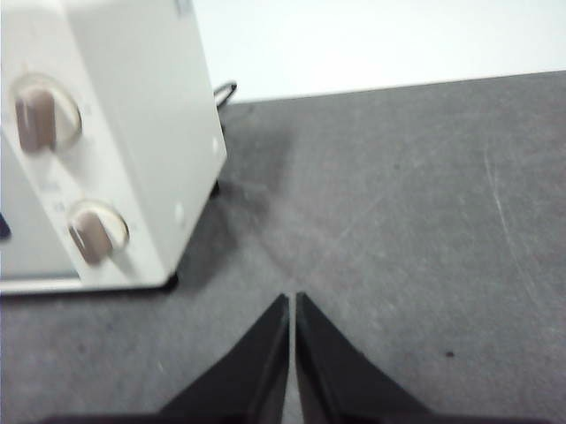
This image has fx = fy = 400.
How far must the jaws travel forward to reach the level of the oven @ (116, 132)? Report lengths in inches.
It's 4.8 in.
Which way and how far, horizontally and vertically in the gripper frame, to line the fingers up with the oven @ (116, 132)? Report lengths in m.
The alignment correction needed for the oven @ (116, 132) in the end effector's frame is 0.099 m to the left and 0.031 m up.
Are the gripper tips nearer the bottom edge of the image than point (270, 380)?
No.
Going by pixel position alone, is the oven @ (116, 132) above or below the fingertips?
In the camera image, the oven @ (116, 132) is above the fingertips.
